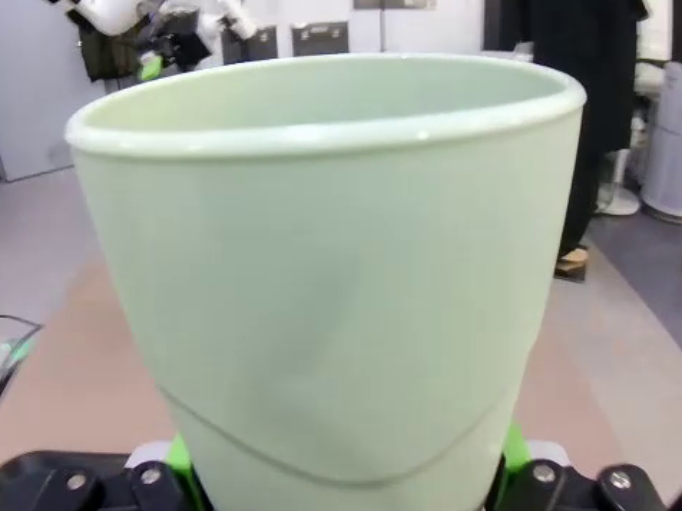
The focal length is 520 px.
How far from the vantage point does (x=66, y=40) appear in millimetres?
3250

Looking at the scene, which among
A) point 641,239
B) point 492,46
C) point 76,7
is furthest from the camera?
point 492,46

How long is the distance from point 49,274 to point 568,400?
260.0cm

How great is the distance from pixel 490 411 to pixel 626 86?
6.525 ft

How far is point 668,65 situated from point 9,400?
2.941m

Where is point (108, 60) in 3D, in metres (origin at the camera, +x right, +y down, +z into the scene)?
(-1.657, -1.385, 3.267)

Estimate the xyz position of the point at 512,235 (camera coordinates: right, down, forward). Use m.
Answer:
(0.021, -0.003, 0.063)

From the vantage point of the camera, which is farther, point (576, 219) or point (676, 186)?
point (676, 186)

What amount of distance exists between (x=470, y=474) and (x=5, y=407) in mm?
527

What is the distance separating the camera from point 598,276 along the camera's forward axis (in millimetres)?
2113

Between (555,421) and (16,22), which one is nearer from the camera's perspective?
(555,421)

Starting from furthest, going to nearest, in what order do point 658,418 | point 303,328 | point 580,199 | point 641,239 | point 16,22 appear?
1. point 16,22
2. point 641,239
3. point 580,199
4. point 658,418
5. point 303,328

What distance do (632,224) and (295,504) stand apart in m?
2.895

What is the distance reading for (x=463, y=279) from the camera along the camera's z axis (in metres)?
0.062

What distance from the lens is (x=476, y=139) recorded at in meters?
0.054

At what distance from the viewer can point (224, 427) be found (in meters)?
0.075

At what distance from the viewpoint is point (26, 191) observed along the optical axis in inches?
135.80

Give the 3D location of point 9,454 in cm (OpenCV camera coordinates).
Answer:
(-30.9, 18.6, 39.0)

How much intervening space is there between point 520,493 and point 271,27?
3.836 meters

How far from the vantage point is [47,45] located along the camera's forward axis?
3224 millimetres

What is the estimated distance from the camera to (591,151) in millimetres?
1784

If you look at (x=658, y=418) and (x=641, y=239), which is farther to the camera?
(x=641, y=239)

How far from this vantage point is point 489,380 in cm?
7.6
